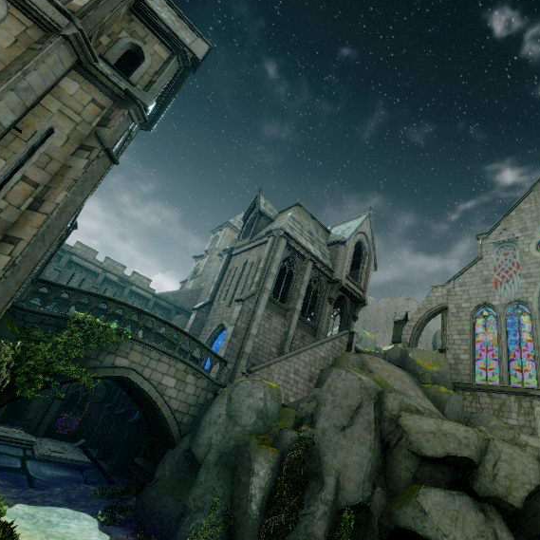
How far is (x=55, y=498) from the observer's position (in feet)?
43.2

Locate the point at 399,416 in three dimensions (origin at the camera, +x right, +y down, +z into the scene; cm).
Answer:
(492, 558, 1115)

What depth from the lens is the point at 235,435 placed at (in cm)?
1233

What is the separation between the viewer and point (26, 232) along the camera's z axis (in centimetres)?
839

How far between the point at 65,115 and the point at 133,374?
31.5ft

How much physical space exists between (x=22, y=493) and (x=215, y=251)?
36408 millimetres

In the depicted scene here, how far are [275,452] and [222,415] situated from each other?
2.81 meters

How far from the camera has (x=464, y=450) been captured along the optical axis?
9.68 meters

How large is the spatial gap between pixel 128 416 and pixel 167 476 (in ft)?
35.5

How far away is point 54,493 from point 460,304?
99.5ft

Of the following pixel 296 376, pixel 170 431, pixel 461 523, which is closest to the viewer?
pixel 461 523

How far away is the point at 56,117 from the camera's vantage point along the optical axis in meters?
9.80

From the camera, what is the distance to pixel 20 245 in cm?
820

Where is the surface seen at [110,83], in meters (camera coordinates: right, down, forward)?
(-5.44, -6.37, 10.88)

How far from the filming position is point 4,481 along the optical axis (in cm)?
1398

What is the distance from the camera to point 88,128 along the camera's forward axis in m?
10.3

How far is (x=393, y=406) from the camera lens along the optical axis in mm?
11773

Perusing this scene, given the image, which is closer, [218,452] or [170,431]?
[218,452]

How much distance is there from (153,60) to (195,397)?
15.4m

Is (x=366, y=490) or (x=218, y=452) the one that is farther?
(x=218, y=452)

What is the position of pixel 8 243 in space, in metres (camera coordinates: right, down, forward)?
(-6.86, -0.67, 8.24)

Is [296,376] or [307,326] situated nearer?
[296,376]

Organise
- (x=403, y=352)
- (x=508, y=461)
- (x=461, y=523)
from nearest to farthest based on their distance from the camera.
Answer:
(x=461, y=523)
(x=508, y=461)
(x=403, y=352)
